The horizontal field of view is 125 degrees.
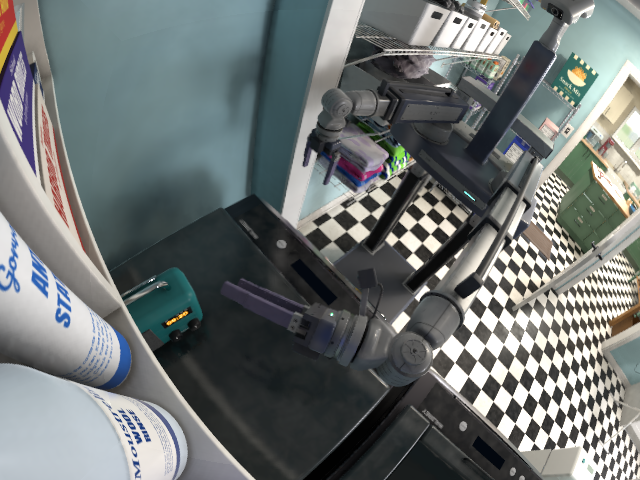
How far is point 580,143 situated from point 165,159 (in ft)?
19.061

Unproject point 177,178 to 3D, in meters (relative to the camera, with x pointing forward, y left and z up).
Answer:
(0.928, 0.497, 0.214)

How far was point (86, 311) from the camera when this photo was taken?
122 millimetres

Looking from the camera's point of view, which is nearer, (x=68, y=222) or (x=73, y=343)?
(x=73, y=343)

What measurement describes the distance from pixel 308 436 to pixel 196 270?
0.465m

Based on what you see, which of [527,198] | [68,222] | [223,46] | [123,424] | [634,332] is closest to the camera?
[123,424]

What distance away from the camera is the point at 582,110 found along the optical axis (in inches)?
59.32

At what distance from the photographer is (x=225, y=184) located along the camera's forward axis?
3.793 feet

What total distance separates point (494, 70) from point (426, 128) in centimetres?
141.5

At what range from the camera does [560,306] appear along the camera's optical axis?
2.286 meters

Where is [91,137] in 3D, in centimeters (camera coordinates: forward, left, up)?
(56.7, 59.2, 26.5)

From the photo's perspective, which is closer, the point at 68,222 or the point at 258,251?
the point at 68,222

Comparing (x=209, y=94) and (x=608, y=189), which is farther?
(x=608, y=189)

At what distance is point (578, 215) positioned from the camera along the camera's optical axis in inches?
112.05

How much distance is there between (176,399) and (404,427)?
1.967 feet

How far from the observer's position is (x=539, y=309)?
2190mm

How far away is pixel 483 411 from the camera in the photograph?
1562mm

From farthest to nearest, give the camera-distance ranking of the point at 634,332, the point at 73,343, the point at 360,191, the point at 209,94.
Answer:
the point at 634,332 > the point at 360,191 > the point at 209,94 > the point at 73,343

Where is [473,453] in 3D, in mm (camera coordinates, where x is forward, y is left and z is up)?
(571, -415, -578)

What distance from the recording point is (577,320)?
2.243 meters

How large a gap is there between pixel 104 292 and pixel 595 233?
182.43 inches

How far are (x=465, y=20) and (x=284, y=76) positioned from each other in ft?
2.653

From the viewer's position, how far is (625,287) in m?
2.948
